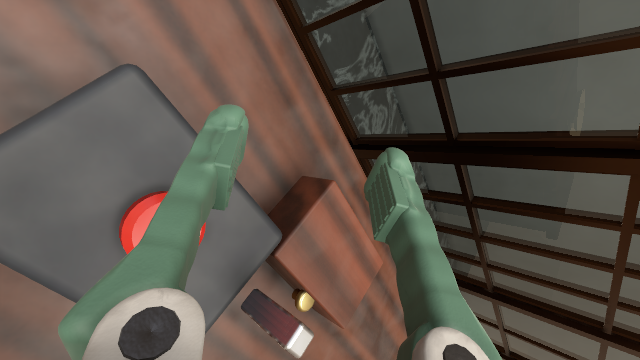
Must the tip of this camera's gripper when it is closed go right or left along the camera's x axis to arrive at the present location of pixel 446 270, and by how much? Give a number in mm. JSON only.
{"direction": "right", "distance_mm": 44}

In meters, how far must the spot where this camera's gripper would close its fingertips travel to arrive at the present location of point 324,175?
0.190

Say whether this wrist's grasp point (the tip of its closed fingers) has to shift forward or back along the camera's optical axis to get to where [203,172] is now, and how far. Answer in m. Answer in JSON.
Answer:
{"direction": "back", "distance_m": 0.046}

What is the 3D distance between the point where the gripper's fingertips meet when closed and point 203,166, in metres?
0.056

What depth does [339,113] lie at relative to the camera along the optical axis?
122.9cm

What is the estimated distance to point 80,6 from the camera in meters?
0.170

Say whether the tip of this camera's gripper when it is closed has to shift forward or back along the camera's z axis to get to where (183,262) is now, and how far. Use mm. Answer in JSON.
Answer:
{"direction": "back", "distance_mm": 68}

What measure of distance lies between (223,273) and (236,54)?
177mm

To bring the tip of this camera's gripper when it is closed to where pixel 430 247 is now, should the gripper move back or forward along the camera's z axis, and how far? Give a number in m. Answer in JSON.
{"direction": "back", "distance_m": 0.041}

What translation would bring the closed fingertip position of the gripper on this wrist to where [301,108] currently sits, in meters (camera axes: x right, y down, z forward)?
(-0.015, -0.063, 0.157)

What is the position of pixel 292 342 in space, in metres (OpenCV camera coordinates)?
(-0.016, 0.097, 0.169)

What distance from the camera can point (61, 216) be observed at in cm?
13.7

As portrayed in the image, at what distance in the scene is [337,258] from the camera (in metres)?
0.280

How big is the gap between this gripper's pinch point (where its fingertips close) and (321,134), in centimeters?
18.4

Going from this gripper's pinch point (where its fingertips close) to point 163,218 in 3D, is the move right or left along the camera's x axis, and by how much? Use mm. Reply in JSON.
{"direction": "left", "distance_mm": 36}

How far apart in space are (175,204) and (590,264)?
1.402 m

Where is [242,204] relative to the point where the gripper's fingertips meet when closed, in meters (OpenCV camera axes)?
(-0.052, 0.029, 0.067)

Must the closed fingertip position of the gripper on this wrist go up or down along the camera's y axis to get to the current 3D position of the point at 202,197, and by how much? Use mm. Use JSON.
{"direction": "down", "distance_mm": 17}

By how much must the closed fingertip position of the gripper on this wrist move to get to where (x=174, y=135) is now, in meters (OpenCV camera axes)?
(-0.082, -0.015, 0.032)

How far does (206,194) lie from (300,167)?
0.214m
